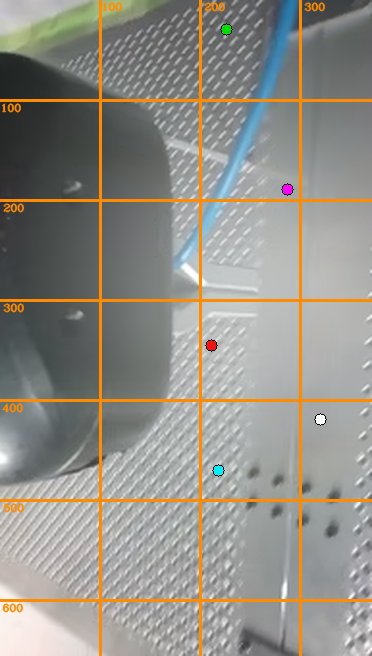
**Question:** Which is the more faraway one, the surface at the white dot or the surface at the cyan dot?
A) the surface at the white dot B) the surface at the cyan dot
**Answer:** B) the surface at the cyan dot

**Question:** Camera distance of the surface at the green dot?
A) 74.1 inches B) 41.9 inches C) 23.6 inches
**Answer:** C) 23.6 inches

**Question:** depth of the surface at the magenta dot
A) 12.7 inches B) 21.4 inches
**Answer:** B) 21.4 inches

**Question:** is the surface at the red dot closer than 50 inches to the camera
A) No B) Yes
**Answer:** B) Yes

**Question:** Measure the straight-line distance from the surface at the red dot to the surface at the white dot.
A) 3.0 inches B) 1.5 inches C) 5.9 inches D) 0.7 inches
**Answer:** C) 5.9 inches

